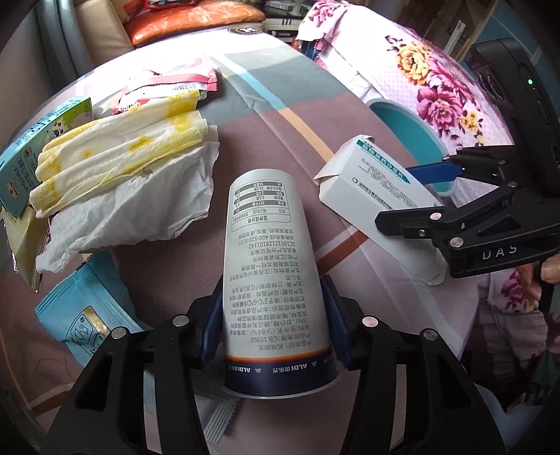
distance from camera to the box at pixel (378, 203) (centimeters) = 14.1
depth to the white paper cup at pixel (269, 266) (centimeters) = 8.8
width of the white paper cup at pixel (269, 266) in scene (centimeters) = 4.4
